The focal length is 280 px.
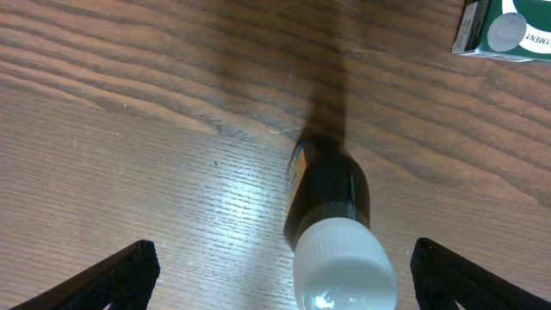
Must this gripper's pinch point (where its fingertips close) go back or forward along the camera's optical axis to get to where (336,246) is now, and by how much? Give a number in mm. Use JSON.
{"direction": "back", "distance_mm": 18}

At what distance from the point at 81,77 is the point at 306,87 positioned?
141mm

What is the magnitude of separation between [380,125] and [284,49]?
0.08 meters

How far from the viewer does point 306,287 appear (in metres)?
0.07

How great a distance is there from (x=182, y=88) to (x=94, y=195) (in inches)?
4.00

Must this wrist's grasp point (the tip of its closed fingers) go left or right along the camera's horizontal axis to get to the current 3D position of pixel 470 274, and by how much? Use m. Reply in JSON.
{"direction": "right", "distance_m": 0.048}

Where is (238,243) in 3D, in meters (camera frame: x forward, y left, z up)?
(0.203, 0.029, -0.064)

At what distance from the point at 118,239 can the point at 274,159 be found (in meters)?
0.13

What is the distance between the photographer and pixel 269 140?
182 millimetres

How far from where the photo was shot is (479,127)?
176mm

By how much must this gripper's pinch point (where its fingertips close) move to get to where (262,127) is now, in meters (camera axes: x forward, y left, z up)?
(0.084, 0.009, 0.052)

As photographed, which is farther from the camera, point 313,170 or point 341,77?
point 341,77

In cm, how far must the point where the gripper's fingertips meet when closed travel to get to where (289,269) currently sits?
12.3

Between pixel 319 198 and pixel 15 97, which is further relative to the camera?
pixel 15 97

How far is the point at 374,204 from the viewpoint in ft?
0.63

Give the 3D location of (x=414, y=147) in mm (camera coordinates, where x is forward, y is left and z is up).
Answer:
(180, -88, 5)

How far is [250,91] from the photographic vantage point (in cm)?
17.4

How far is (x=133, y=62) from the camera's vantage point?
171 mm

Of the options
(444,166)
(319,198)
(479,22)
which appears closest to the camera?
(319,198)

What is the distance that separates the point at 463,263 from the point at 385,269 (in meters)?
0.02

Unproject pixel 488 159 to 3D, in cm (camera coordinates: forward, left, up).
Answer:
(18.1, -13.8, -0.3)

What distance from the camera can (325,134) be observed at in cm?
18.0

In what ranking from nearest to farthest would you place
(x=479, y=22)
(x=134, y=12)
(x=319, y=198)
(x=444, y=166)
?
1. (x=319, y=198)
2. (x=479, y=22)
3. (x=134, y=12)
4. (x=444, y=166)

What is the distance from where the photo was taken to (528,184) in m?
0.18

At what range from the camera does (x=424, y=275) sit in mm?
87
